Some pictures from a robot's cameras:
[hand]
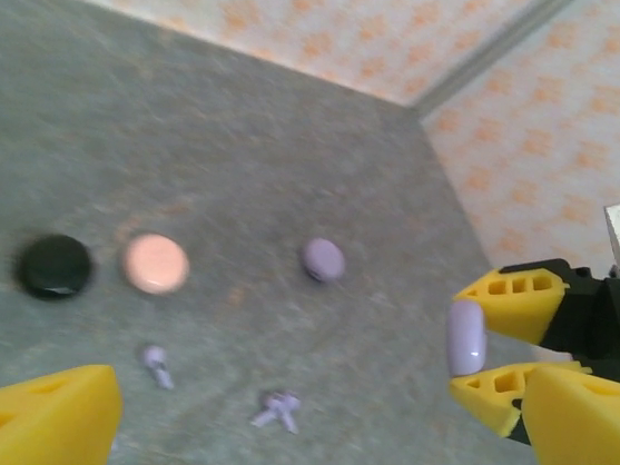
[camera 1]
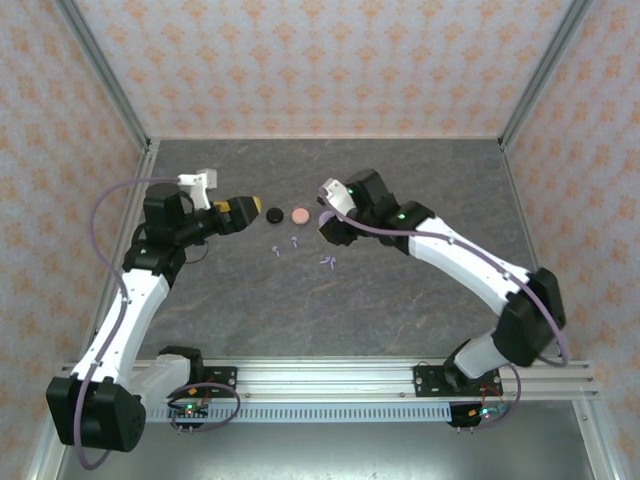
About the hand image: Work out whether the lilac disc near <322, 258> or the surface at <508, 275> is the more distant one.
The lilac disc near <322, 258>

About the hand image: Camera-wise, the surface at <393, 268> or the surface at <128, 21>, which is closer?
The surface at <128, 21>

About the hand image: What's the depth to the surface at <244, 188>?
48.1cm

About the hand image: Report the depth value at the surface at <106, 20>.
46.6cm

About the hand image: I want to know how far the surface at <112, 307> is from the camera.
33.3cm

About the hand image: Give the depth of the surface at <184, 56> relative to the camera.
51.9cm

